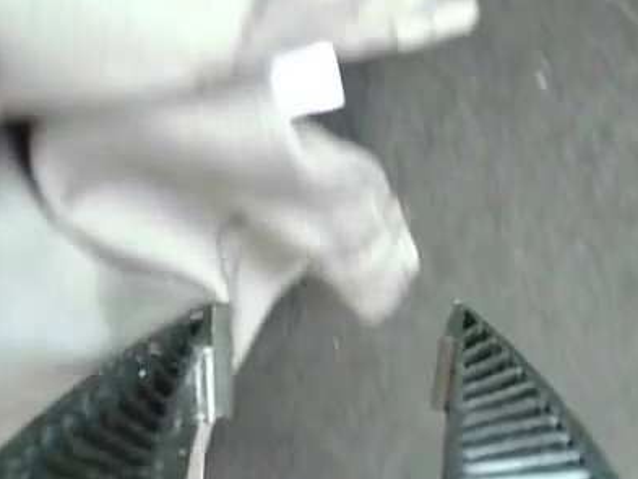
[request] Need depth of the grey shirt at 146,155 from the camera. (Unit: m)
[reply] 0.141 metres
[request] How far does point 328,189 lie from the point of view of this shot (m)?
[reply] 0.146 metres
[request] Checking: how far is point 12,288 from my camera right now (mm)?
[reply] 144 millimetres
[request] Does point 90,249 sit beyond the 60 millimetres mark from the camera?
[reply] Yes
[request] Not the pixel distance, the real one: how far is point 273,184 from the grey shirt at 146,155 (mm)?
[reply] 25 millimetres
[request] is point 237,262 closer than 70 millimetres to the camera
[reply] No
